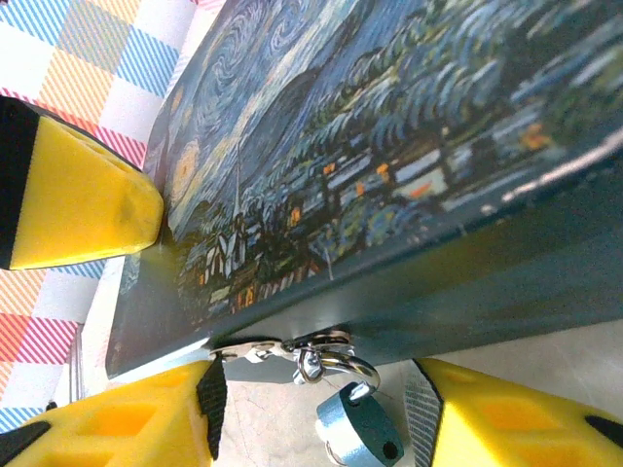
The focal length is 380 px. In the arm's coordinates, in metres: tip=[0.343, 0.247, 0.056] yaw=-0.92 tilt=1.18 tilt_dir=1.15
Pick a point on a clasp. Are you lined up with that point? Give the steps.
Clasp: pixel (292, 350)
Going straight down, the gripper lands at: (313, 378)
Gap right in the picture: about 0.003 m
Gap up in the picture: about 0.005 m
Picture right, in the arm's axes = (cos(yaw), sin(yaw)) = (cos(-0.92), sin(-0.92)) = (0.606, -0.796)
Picture up, in the arm's axes = (-sin(yaw), cos(yaw)) = (0.796, 0.606)
Move = gap right * picture right + gap up * picture up = 0.003 * (0.606, -0.796) + 0.005 * (0.796, 0.606) = (0.006, 0.001) m
Goal = tip + move = (0.343, 0.247) + (0.006, 0.001) = (0.349, 0.248) m
Length of the move = sqrt(0.006^2 + 0.001^2) = 0.006 m
Lined up (within 0.02 m)? 0.006 < 0.02, so yes
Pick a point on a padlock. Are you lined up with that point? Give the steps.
Padlock: pixel (356, 440)
Going straight down, the gripper lands at: (313, 378)
Gap right in the picture: about -0.011 m (measured parallel to the ground, though from here the point appears right of the landing spot)
Gap up in the picture: about -0.013 m
Picture right, in the arm's axes = (cos(yaw), sin(yaw)) = (cos(-0.92), sin(-0.92)) = (0.606, -0.796)
Picture up, in the arm's axes = (-sin(yaw), cos(yaw)) = (0.796, 0.606)
Move = gap right * picture right + gap up * picture up = -0.011 * (0.606, -0.796) + (-0.013) * (0.796, 0.606) = (-0.017, 0.001) m
Goal = tip + move = (0.343, 0.247) + (-0.017, 0.001) = (0.326, 0.248) m
Length of the move = sqrt((-0.017)^2 + 0.001^2) = 0.017 m
Lined up (within 0.02 m)? 0.017 < 0.02, so yes
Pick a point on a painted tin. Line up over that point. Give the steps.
Painted tin: pixel (409, 165)
Going straight down, the gripper lands at: (313, 378)
Gap right in the picture: about 0.053 m
Gap up in the picture: about 0.017 m
Picture right, in the arm's axes = (cos(yaw), sin(yaw)) = (cos(-0.92), sin(-0.92)) = (0.606, -0.796)
Picture up, in the arm's axes = (-sin(yaw), cos(yaw)) = (0.796, 0.606)
Move = gap right * picture right + gap up * picture up = 0.053 * (0.606, -0.796) + 0.017 * (0.796, 0.606) = (0.046, -0.032) m
Goal = tip + move = (0.343, 0.247) + (0.046, -0.032) = (0.389, 0.215) m
Length of the move = sqrt(0.046^2 + (-0.032)^2) = 0.056 m
Already lined up (within 0.02 m)? 0.056 >= 0.02, so no
